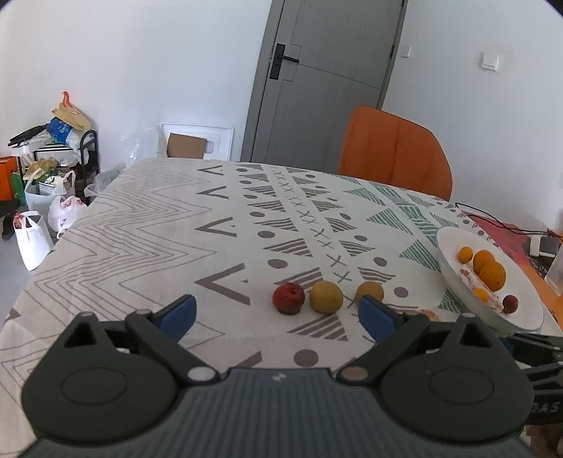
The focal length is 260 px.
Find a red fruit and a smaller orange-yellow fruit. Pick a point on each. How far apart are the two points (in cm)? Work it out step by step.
Red fruit: at (288, 298), depth ≈ 19.4 cm
Smaller orange-yellow fruit: at (466, 253), depth ≈ 31.1 cm
Gap in the image plane ≈ 26.8 cm
Depth gap = 31.1 − 19.4 = 11.7 cm
Distance = √(gap in the image plane² + depth gap²) = √(26.8² + 11.7²) = 29.2 cm
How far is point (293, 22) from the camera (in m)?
1.18
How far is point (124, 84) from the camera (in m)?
1.20
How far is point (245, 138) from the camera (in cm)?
157.1
